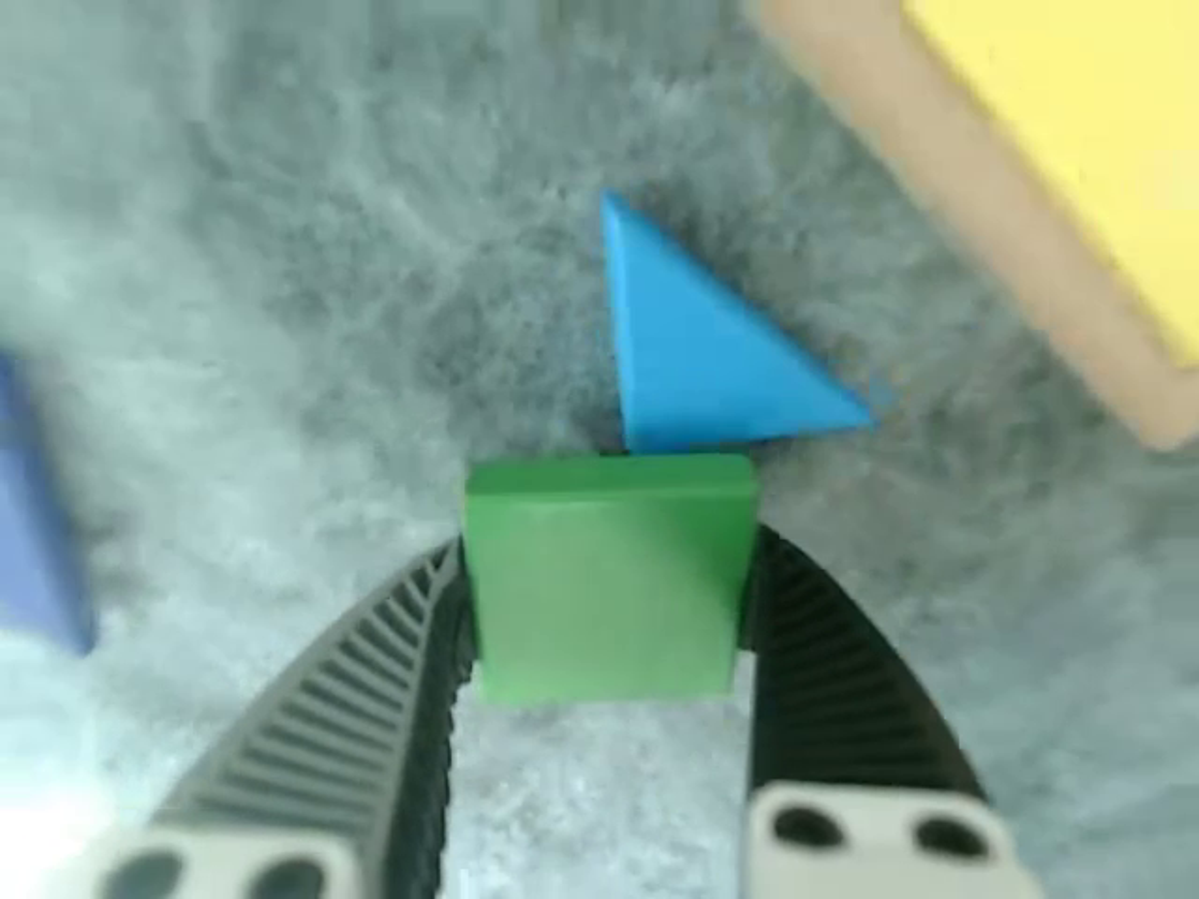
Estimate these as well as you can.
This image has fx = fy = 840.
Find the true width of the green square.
about 3.7 cm

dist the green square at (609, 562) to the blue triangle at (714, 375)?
about 2.9 cm

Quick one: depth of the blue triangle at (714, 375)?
about 11.3 cm

